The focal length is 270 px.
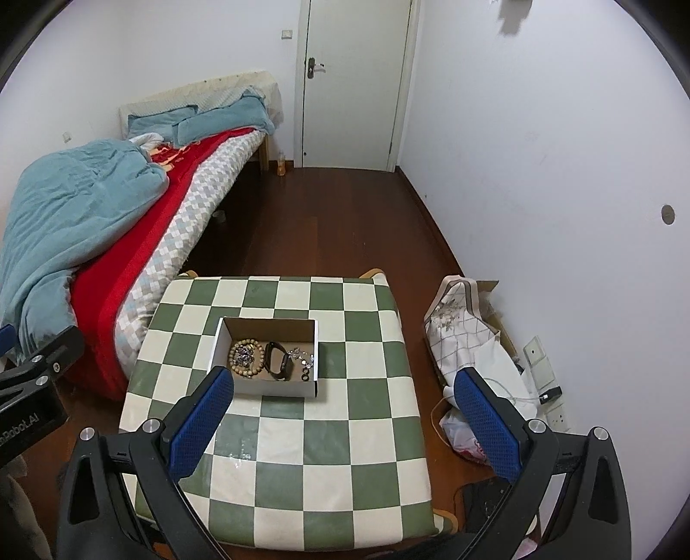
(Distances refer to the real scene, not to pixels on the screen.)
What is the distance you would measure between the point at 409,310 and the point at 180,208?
1.046m

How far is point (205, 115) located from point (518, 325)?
7.781ft

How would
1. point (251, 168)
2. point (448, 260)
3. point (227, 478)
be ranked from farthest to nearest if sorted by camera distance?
point (251, 168)
point (448, 260)
point (227, 478)

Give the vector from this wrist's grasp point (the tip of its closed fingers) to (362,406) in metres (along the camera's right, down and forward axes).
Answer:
(0.033, 0.162, 0.306)

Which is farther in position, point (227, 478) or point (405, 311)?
point (405, 311)

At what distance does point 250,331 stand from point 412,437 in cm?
35.4

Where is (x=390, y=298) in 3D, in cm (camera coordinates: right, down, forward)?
(11.1, 1.4, 61.5)

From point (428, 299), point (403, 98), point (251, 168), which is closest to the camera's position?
point (428, 299)

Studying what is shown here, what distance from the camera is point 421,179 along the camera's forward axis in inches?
70.11

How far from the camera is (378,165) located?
2.269 m

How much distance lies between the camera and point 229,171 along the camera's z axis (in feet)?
3.717

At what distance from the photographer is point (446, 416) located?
0.806 metres

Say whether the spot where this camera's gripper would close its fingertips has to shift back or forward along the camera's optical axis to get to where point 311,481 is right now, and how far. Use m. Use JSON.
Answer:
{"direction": "forward", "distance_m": 0.208}

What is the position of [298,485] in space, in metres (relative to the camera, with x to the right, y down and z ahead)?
(-0.069, 0.299, 0.330)

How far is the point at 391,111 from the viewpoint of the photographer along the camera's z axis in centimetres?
186.4

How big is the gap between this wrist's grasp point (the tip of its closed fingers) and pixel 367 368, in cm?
37.7

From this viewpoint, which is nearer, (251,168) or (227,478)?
(227,478)

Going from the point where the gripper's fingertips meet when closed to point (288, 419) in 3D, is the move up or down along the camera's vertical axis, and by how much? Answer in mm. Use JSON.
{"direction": "down", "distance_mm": 178}

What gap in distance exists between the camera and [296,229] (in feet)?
5.064

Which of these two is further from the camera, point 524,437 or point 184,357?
point 184,357

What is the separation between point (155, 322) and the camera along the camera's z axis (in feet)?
1.650

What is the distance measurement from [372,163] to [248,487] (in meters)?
2.496

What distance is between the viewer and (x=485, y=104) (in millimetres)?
872

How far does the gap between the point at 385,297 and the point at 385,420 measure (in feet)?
0.952

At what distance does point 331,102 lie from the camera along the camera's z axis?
70.52 inches

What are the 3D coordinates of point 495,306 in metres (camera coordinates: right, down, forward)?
(0.639, 0.055, 0.989)

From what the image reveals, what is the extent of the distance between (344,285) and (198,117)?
1.944m
